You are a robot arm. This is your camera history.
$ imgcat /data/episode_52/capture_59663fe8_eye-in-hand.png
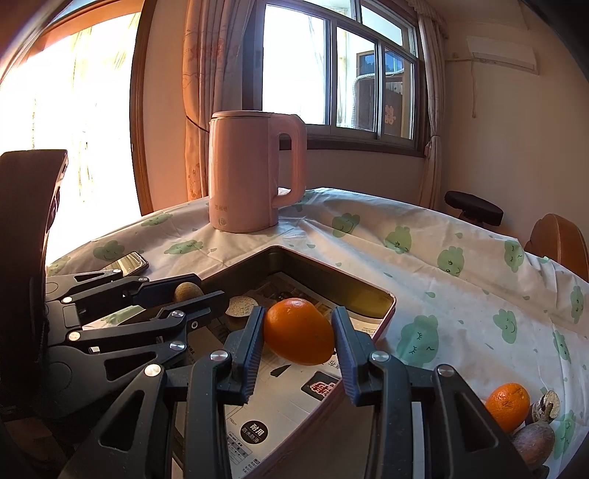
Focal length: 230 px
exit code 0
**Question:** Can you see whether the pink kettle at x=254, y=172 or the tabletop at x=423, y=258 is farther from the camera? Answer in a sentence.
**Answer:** Of the pink kettle at x=254, y=172 and the tabletop at x=423, y=258, the one sitting further away is the pink kettle.

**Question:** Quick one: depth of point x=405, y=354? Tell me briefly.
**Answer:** The distance between the lens and point x=405, y=354 is 17.3cm.

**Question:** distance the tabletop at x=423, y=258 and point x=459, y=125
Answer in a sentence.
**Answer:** The Euclidean distance from the tabletop at x=423, y=258 to point x=459, y=125 measures 237.4cm.

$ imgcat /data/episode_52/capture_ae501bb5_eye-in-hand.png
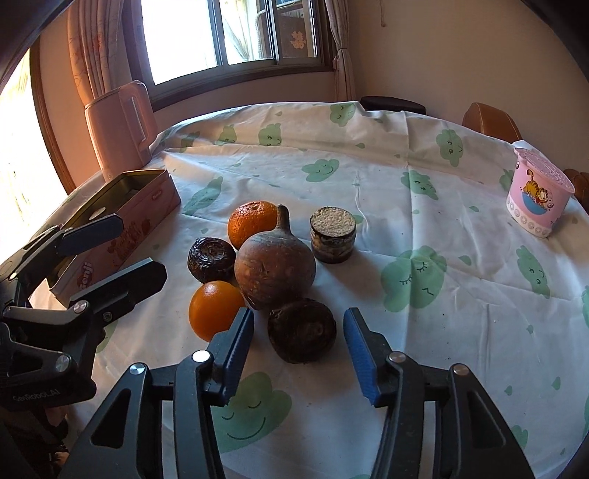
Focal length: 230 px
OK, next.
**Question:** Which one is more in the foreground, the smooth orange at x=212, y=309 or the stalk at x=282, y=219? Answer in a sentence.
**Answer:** The smooth orange at x=212, y=309 and the stalk at x=282, y=219 differ in depth, and the closer of them is the smooth orange.

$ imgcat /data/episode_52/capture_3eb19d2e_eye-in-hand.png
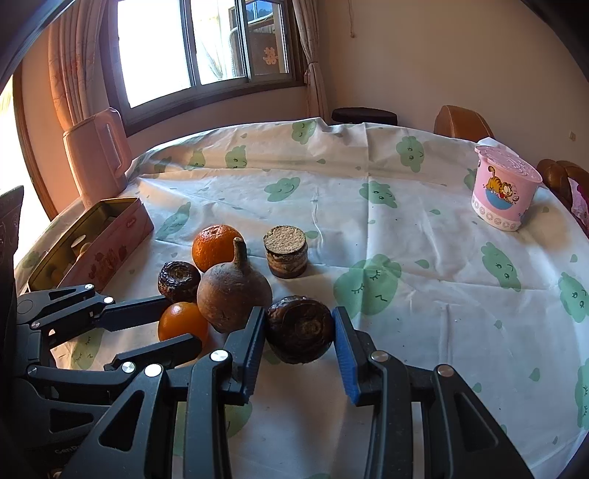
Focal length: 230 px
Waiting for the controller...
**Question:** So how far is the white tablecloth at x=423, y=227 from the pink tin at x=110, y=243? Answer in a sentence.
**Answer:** From the white tablecloth at x=423, y=227 to the pink tin at x=110, y=243 it is 34.5cm.

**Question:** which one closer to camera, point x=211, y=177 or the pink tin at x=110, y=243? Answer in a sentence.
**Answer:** Of point x=211, y=177 and the pink tin at x=110, y=243, the one in front from the camera's view is the pink tin at x=110, y=243.

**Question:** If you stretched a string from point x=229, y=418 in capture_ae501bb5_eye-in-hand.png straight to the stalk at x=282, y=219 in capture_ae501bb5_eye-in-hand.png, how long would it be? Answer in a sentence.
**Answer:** Between point x=229, y=418 in capture_ae501bb5_eye-in-hand.png and the stalk at x=282, y=219 in capture_ae501bb5_eye-in-hand.png, the distance is 12.4cm.

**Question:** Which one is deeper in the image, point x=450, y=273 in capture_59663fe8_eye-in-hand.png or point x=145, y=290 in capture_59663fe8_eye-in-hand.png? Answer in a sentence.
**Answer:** Checking point x=145, y=290 in capture_59663fe8_eye-in-hand.png against point x=450, y=273 in capture_59663fe8_eye-in-hand.png, the farther from the camera turns out to be point x=450, y=273 in capture_59663fe8_eye-in-hand.png.

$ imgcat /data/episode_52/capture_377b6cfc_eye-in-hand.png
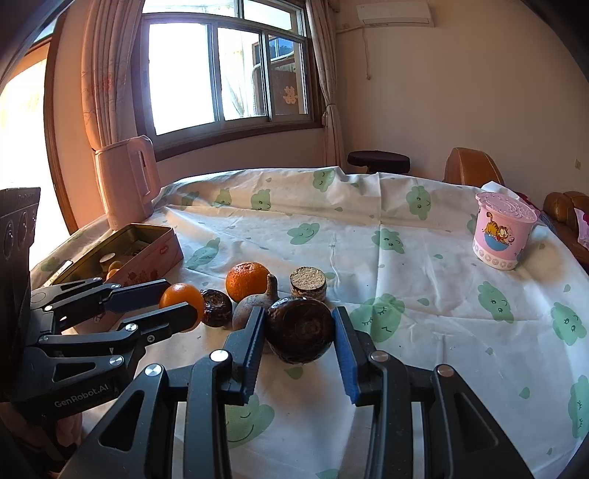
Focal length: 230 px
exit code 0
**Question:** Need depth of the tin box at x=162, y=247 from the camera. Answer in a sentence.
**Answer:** The distance between the lens and the tin box at x=162, y=247 is 26.4cm.

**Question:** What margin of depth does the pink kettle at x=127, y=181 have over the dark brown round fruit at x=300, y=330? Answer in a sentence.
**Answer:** The camera's distance to the pink kettle at x=127, y=181 is greater than its distance to the dark brown round fruit at x=300, y=330 by 29.7cm.

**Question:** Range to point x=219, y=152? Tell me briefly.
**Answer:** Looking through the camera, point x=219, y=152 is about 134.8cm away.

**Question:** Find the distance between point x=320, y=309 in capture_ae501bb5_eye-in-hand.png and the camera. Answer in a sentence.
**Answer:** The distance from the camera to point x=320, y=309 in capture_ae501bb5_eye-in-hand.png is 11.5cm.

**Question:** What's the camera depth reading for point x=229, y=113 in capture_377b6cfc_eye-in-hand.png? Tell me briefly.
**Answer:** The depth of point x=229, y=113 in capture_377b6cfc_eye-in-hand.png is 139.6cm.

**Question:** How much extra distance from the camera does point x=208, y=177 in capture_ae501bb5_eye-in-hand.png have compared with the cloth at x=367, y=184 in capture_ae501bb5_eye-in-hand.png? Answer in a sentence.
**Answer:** Point x=208, y=177 in capture_ae501bb5_eye-in-hand.png is farther from the camera than the cloth at x=367, y=184 in capture_ae501bb5_eye-in-hand.png by 4.2cm.

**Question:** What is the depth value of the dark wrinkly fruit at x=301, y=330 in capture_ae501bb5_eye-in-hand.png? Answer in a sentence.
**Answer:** The camera is separated from the dark wrinkly fruit at x=301, y=330 in capture_ae501bb5_eye-in-hand.png by 11.1cm.

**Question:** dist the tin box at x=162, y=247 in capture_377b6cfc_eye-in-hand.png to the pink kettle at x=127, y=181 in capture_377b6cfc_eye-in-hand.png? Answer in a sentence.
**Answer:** The distance from the tin box at x=162, y=247 in capture_377b6cfc_eye-in-hand.png to the pink kettle at x=127, y=181 in capture_377b6cfc_eye-in-hand.png is 30.9cm.

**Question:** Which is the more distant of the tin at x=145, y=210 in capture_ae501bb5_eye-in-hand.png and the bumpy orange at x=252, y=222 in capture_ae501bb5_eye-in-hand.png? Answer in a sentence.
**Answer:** Between the tin at x=145, y=210 in capture_ae501bb5_eye-in-hand.png and the bumpy orange at x=252, y=222 in capture_ae501bb5_eye-in-hand.png, the object deeper in the scene is the tin.

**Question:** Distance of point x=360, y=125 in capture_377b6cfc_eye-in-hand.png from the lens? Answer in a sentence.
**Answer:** The estimated depth of point x=360, y=125 in capture_377b6cfc_eye-in-hand.png from the camera is 214.1cm.

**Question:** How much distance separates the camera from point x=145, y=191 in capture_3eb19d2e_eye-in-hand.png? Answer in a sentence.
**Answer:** Looking through the camera, point x=145, y=191 in capture_3eb19d2e_eye-in-hand.png is about 35.3cm away.

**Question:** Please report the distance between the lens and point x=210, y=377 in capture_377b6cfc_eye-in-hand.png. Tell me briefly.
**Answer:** The depth of point x=210, y=377 in capture_377b6cfc_eye-in-hand.png is 6.5cm.

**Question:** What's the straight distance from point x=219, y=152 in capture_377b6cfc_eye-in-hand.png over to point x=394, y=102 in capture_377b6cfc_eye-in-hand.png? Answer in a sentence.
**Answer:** Measured point to point, point x=219, y=152 in capture_377b6cfc_eye-in-hand.png and point x=394, y=102 in capture_377b6cfc_eye-in-hand.png are 181.0cm apart.

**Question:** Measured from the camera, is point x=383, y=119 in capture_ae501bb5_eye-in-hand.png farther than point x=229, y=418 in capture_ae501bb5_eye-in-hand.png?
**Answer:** yes

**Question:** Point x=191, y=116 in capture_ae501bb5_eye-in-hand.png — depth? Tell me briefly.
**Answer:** Point x=191, y=116 in capture_ae501bb5_eye-in-hand.png lies at roughly 103.5cm from the camera.

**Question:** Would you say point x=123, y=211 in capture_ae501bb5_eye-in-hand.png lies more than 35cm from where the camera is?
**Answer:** no

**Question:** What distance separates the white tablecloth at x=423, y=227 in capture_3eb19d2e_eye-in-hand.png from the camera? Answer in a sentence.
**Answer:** From the lens, the white tablecloth at x=423, y=227 in capture_3eb19d2e_eye-in-hand.png is about 20.8cm away.

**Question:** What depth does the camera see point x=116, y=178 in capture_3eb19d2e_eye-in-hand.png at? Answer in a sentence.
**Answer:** In camera coordinates, point x=116, y=178 in capture_3eb19d2e_eye-in-hand.png has a depth of 38.0cm.

